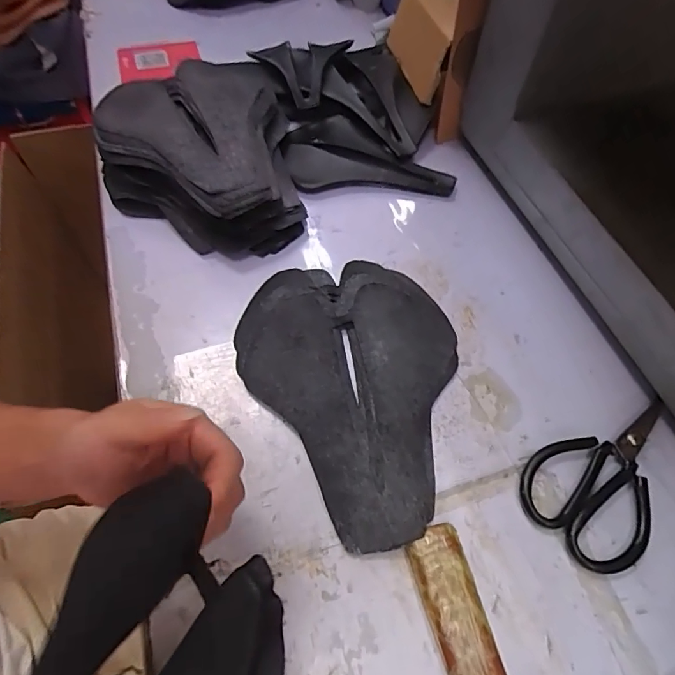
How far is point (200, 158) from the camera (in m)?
0.501
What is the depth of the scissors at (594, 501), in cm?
38.4
